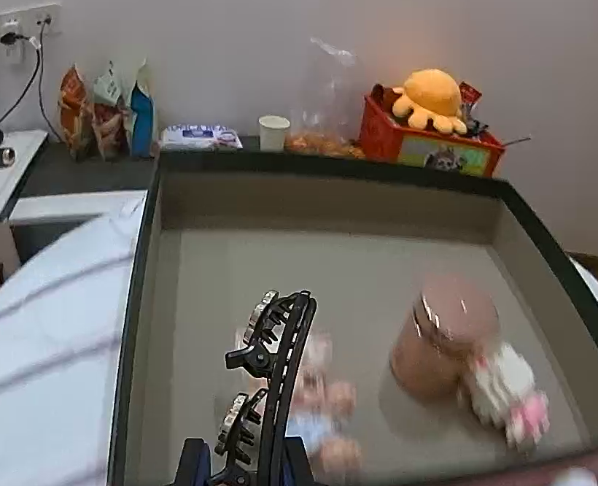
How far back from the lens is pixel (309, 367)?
~190 mm.
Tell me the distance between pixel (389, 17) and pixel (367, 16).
~56 mm.
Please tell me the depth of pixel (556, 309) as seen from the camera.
~286 mm.
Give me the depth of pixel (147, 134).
~992 mm.
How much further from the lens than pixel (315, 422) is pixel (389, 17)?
~878 mm.
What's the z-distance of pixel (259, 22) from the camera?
~1011 mm.
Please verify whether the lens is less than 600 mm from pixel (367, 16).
No.
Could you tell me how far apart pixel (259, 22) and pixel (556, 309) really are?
~969 mm.
